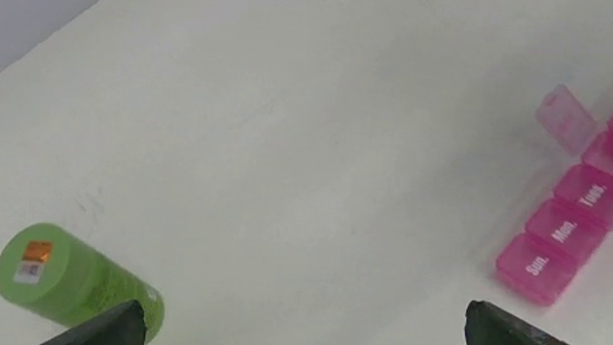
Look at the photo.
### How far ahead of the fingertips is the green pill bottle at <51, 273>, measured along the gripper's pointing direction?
Still 9.4 cm.

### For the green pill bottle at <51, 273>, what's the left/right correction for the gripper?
Roughly 13.8 cm to the left for the green pill bottle at <51, 273>.

